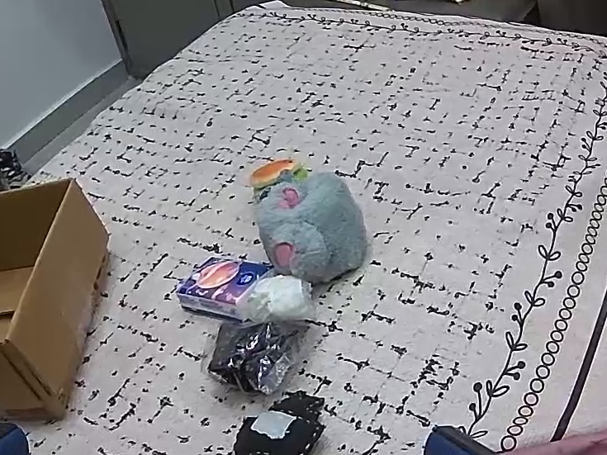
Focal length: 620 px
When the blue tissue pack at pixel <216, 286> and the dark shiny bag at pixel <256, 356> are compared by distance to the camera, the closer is the dark shiny bag.
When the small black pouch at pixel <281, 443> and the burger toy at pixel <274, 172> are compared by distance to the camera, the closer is the small black pouch.
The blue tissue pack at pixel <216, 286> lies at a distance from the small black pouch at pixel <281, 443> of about 0.155 m.
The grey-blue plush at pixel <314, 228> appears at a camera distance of 0.437 m.
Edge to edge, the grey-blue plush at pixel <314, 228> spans 0.080 m.
